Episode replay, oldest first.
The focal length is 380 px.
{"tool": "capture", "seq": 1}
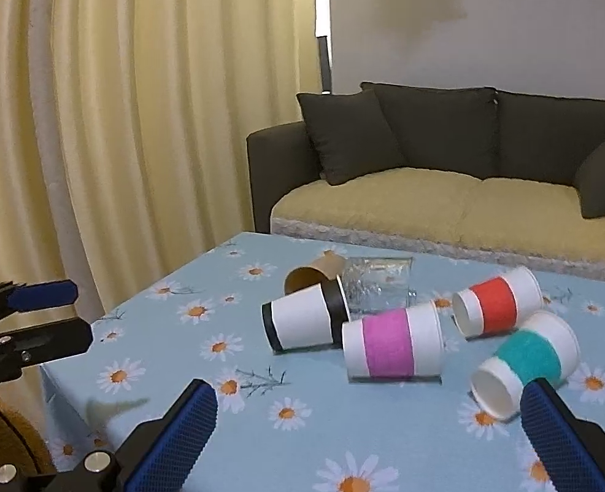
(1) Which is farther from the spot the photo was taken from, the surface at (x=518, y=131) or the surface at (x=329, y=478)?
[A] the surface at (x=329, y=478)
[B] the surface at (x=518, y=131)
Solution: B
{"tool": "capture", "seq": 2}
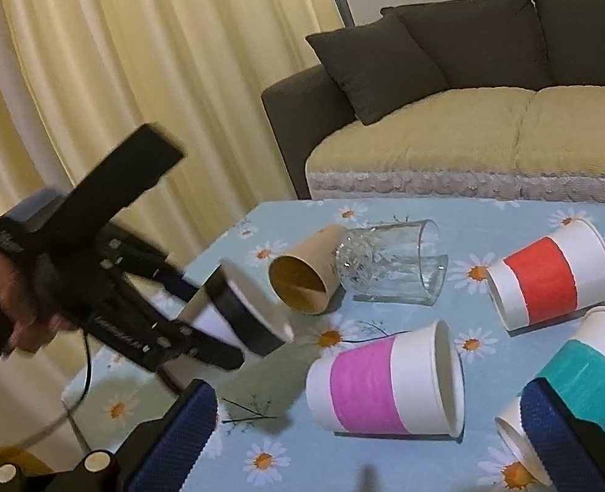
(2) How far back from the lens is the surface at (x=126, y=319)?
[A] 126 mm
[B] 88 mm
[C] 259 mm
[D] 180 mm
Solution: D
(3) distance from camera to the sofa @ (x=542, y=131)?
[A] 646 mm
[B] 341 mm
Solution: A
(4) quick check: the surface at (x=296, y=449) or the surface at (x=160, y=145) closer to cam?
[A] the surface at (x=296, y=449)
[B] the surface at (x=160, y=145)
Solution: B
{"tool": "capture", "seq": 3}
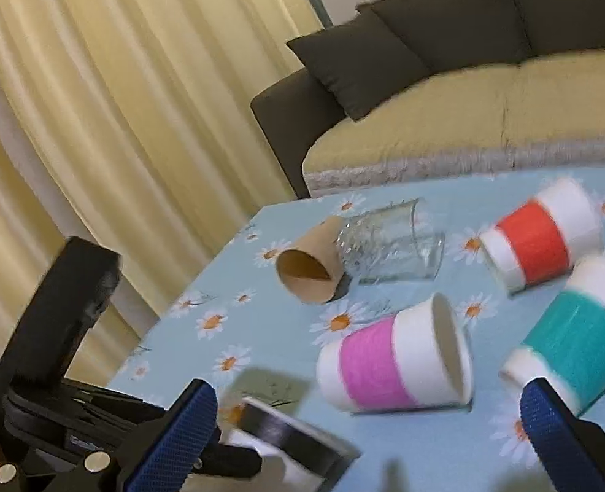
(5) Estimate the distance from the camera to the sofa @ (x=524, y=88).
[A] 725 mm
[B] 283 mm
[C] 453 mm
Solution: A
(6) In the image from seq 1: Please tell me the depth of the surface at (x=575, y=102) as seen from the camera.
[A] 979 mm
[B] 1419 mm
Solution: A
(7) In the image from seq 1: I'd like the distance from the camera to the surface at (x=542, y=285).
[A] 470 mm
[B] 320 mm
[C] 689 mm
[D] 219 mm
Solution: A
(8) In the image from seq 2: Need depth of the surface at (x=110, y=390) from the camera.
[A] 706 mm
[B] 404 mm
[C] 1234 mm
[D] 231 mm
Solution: B
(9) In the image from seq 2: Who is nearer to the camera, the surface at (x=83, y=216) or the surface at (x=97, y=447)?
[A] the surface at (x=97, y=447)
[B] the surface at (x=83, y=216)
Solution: B
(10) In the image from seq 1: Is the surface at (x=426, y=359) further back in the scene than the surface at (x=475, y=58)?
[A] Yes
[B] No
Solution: B
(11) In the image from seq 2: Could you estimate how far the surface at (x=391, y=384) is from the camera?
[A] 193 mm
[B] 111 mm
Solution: A
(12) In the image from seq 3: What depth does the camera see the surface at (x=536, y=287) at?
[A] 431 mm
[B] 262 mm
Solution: B
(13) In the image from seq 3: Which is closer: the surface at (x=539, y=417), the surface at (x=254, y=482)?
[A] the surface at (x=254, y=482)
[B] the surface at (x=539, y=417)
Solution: B
